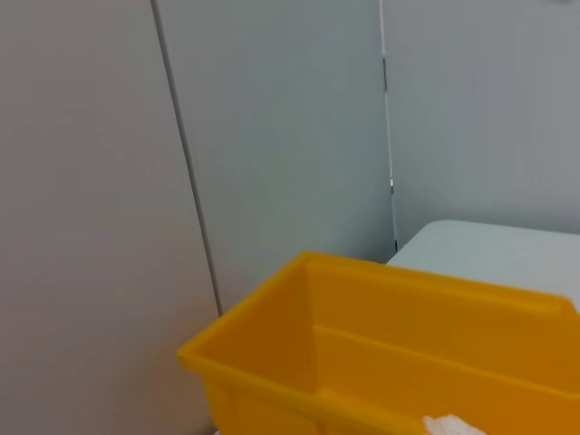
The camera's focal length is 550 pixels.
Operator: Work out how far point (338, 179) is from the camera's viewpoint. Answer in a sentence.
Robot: Point (338, 179) lies at roughly 611 mm from the camera.
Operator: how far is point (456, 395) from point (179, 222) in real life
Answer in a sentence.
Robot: The straight-line distance between point (179, 222) and point (456, 395) is 223 mm.
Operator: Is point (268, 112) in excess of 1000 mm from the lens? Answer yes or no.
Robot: No.
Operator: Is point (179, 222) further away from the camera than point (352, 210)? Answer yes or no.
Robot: No.
